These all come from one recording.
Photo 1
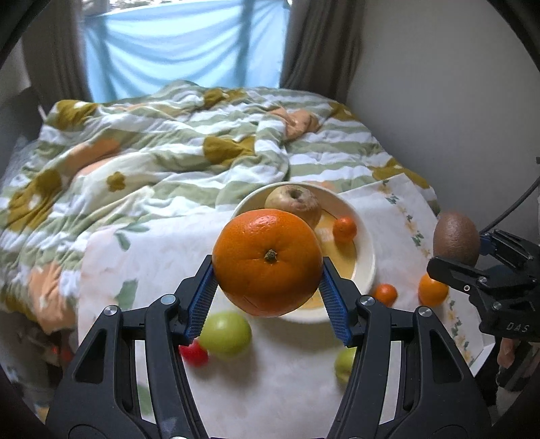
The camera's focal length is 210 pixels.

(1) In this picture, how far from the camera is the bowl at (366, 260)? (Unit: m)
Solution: About 0.254 m
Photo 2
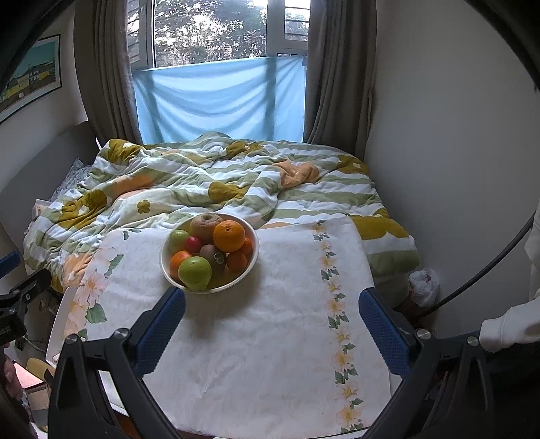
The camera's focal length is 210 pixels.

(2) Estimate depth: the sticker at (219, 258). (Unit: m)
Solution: About 0.359 m
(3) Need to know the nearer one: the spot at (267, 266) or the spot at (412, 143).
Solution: The spot at (267, 266)
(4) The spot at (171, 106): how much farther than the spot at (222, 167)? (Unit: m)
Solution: About 0.184 m
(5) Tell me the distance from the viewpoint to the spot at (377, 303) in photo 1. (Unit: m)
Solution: About 0.070 m
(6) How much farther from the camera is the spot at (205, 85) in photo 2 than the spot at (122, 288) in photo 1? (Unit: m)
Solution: 0.966 m
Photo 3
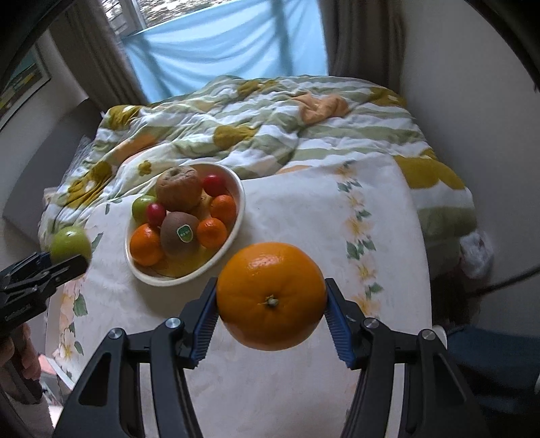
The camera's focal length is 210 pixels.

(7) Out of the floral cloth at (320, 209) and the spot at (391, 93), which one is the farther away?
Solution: The spot at (391, 93)
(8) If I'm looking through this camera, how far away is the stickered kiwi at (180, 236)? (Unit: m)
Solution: About 0.230 m
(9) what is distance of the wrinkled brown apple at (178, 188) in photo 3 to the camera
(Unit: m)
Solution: About 0.249 m
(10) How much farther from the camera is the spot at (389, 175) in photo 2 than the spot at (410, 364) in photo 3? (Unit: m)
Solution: 0.945 m
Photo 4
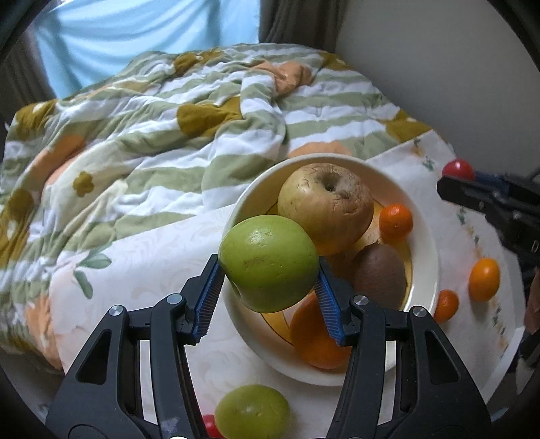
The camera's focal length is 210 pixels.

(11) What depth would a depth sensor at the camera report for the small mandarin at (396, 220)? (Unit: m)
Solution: About 0.163 m
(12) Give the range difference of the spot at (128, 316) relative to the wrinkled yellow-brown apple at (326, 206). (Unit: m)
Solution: About -0.062 m
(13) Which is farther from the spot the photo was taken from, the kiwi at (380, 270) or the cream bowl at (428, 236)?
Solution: The cream bowl
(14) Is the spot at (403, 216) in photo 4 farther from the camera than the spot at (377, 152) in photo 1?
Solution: No
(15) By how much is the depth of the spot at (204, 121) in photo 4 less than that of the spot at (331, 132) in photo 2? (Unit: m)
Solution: 0.836 m
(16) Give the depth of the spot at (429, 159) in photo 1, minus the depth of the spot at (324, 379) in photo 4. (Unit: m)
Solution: 0.620 m
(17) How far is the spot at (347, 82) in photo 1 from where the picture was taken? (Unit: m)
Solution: About 1.127 m
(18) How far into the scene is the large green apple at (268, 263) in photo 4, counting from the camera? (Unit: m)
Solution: About 0.084 m
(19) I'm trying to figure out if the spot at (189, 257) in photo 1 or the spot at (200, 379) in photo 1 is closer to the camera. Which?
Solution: The spot at (200, 379) in photo 1
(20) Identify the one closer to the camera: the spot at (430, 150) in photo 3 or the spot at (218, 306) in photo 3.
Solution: The spot at (218, 306) in photo 3
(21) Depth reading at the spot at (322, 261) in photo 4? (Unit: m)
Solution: About 0.107 m
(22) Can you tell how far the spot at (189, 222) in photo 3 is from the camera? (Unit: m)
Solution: About 0.241 m
